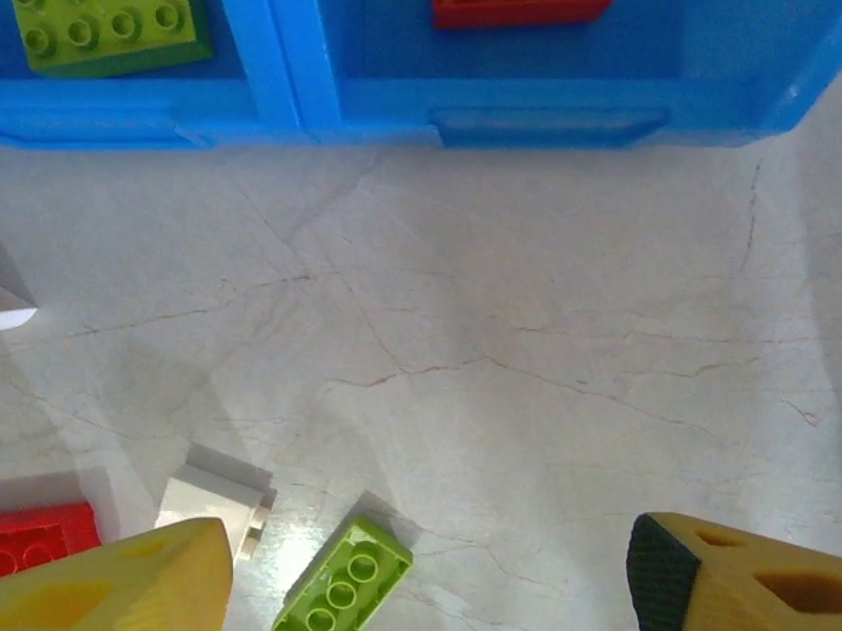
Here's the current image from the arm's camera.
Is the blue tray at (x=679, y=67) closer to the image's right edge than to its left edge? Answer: Yes.
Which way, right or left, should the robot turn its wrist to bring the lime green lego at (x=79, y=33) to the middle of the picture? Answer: Left.
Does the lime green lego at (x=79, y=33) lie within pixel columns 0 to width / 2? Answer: Yes.
